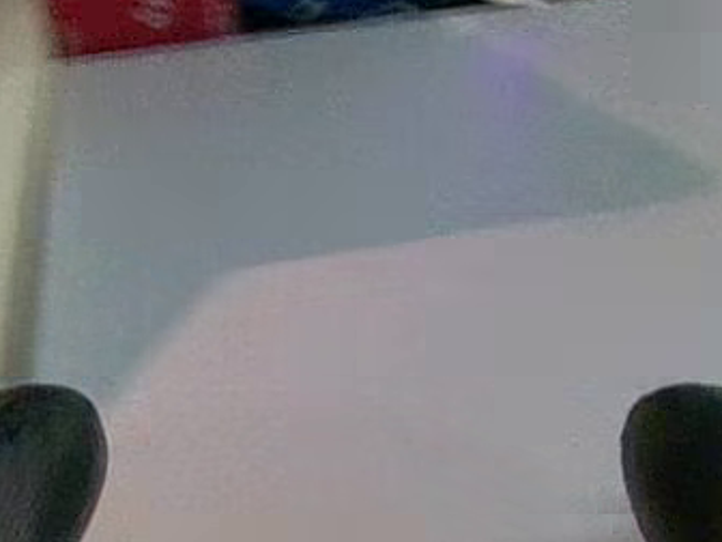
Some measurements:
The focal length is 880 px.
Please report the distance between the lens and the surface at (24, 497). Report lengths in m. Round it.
From the viewpoint of this photo, the surface at (24, 497) is 0.08 metres away.
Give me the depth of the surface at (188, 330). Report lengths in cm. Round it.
From where the picture was taken, the surface at (188, 330) is about 29 centimetres away.
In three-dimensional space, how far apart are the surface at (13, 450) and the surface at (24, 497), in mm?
The actual distance between the surface at (13, 450) and the surface at (24, 497) is close to 5 millimetres.
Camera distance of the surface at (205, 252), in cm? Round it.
Measured from the camera, the surface at (205, 252) is 34 centimetres away.
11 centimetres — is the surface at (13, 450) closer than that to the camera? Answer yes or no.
yes
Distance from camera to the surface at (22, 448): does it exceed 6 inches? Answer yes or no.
no
